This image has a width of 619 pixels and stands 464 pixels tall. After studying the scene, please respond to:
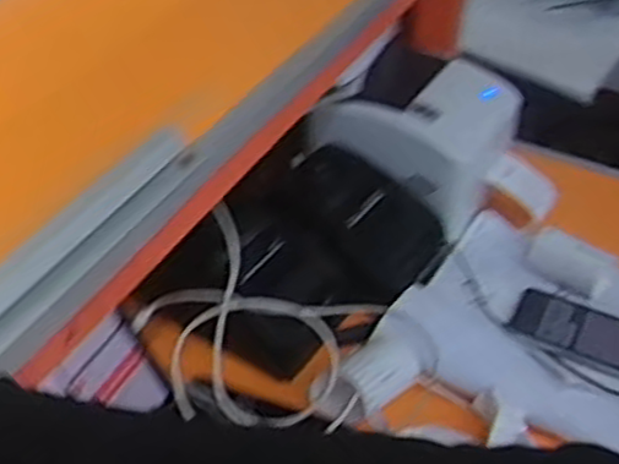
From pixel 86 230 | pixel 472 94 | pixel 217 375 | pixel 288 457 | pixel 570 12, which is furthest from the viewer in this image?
pixel 570 12

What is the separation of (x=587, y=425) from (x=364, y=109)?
39.6 centimetres

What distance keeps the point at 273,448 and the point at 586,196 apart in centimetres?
144.4

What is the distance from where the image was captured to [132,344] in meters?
0.775

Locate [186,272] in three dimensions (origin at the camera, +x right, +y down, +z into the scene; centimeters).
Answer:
(-12.4, 4.1, 85.9)

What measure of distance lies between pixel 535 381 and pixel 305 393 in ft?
0.713

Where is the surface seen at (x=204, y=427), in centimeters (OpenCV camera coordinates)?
(-3.9, 7.3, 31.9)

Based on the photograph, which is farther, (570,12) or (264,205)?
(570,12)

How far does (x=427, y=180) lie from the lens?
0.953 m

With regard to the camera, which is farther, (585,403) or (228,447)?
(585,403)

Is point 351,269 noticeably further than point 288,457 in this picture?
Yes

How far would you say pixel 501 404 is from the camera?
794mm

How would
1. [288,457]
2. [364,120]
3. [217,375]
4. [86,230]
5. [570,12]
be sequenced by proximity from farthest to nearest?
[570,12] → [364,120] → [217,375] → [86,230] → [288,457]

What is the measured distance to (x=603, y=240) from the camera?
175.6cm

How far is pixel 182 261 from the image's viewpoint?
0.857 meters

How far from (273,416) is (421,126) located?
13.95 inches

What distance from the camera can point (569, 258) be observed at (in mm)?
947

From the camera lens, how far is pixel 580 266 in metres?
0.940

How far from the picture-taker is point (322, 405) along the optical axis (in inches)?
31.41

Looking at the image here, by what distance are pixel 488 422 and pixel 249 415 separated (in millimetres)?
222

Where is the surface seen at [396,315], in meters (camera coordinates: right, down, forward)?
(0.084, 0.081, 0.826)

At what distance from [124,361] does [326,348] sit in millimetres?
185

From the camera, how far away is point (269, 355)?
0.866 m
